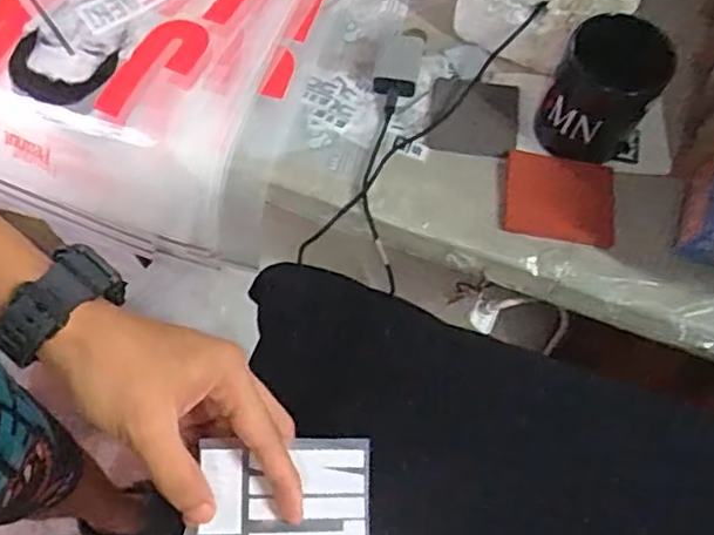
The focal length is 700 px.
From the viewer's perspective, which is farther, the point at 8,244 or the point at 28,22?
the point at 28,22

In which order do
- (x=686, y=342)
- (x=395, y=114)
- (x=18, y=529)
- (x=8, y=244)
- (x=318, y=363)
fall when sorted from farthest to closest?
(x=18, y=529) > (x=395, y=114) > (x=686, y=342) > (x=318, y=363) > (x=8, y=244)

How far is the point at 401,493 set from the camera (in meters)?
0.487

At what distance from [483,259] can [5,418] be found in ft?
1.348

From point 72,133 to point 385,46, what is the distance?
30.2cm

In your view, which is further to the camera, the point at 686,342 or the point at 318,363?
the point at 686,342

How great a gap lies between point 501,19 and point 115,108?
35.4 centimetres

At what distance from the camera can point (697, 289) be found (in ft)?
1.923

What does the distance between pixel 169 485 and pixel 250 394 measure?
57mm

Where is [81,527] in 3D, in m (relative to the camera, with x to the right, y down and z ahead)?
(-0.451, 0.425, 1.116)

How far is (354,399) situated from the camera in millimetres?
495

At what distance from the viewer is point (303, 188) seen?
602 millimetres

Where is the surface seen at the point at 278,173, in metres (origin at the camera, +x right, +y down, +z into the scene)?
(-0.067, -0.080, 0.601)

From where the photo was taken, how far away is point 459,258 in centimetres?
59.8

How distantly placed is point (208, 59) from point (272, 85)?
2.56 inches

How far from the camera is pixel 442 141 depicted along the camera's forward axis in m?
0.629

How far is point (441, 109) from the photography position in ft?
2.119

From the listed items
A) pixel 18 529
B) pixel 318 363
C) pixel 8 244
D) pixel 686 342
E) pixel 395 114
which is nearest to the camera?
pixel 8 244

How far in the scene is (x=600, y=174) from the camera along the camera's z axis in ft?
2.045

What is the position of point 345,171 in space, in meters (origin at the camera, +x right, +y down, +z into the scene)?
(-0.010, -0.081, 0.602)

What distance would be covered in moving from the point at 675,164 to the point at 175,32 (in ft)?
1.523

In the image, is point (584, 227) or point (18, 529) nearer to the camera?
point (584, 227)

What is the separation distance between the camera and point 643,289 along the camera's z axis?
578 mm
